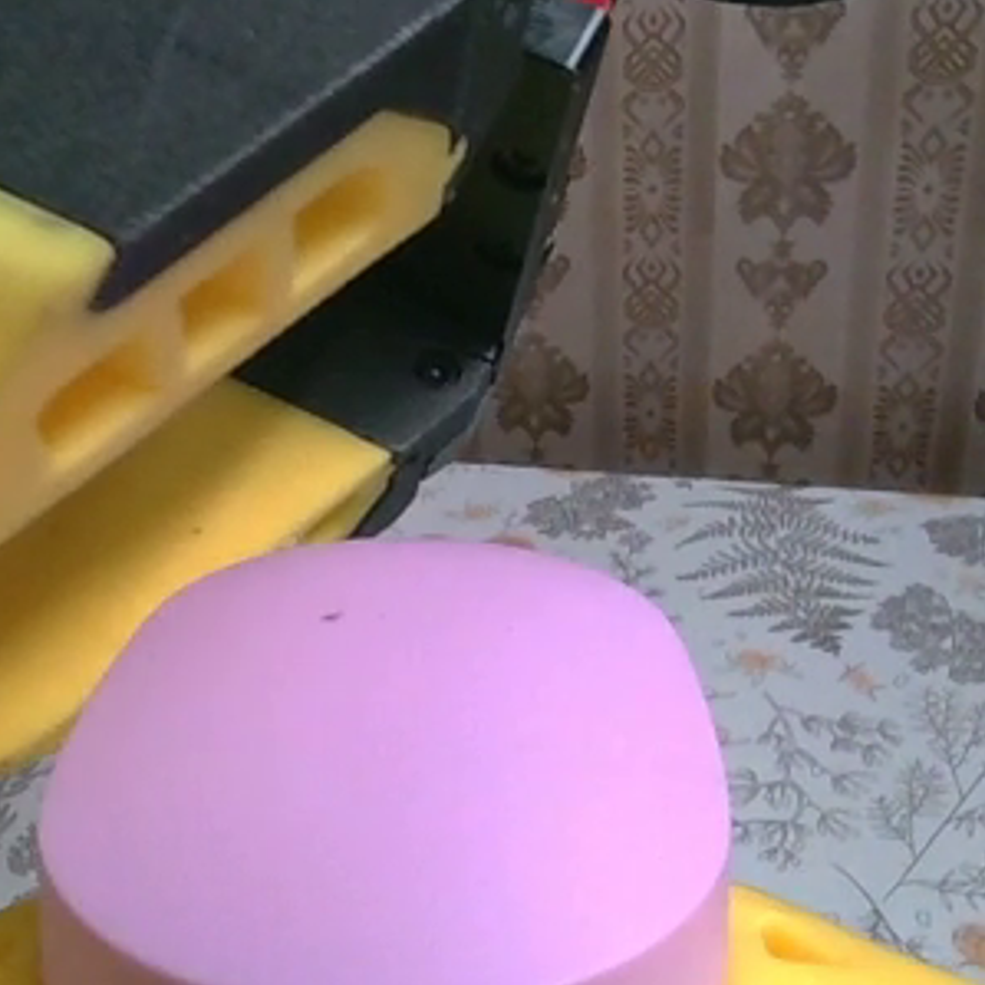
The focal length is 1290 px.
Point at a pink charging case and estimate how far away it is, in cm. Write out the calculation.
Location: (387, 821)
Endpoints: (44, 910), (726, 910)
Size in the image = 726 - 44 = 682 px
True size ~ 3.5 cm
Depth = focal length * true size / size in the image = 1290 * 3.5 / 682 = 6.6 cm
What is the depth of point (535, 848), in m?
0.06
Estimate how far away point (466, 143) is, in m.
0.10
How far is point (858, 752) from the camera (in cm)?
50.0
